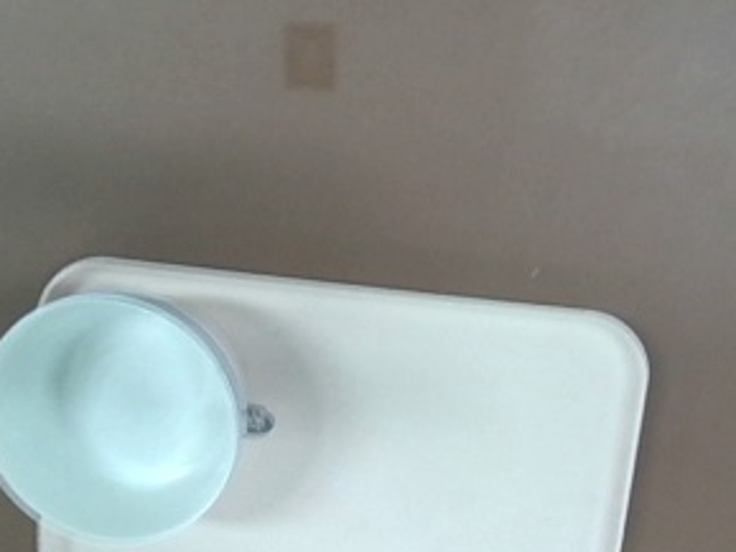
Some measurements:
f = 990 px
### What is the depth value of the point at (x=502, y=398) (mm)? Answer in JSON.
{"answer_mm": 503}

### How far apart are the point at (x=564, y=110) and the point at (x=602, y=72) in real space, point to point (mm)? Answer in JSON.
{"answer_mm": 25}

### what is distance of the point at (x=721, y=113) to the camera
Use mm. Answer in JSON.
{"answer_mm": 470}

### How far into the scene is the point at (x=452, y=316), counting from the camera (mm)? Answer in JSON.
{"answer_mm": 500}

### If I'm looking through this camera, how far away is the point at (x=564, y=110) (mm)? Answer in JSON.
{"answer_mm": 478}

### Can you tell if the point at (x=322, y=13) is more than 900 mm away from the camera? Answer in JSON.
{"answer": false}

